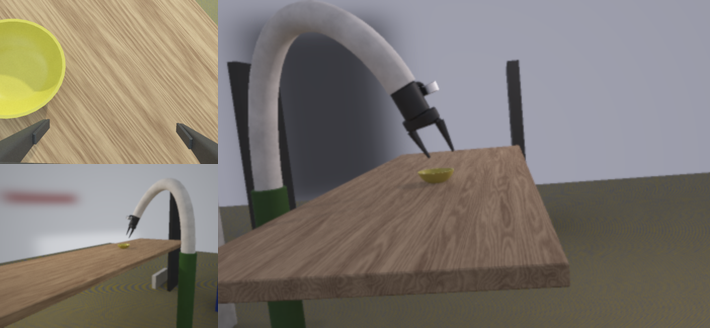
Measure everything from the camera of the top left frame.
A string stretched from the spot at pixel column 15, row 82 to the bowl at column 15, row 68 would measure 15 mm.
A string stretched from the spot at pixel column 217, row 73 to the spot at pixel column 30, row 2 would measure 252 mm.
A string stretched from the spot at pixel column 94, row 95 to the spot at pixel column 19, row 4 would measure 139 mm.
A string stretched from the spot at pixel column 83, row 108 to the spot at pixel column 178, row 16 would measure 178 mm.
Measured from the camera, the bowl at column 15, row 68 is 216 mm away.
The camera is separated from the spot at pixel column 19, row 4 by 237 mm.
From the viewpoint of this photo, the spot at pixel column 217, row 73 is 262 mm away.
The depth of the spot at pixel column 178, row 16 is 273 mm.
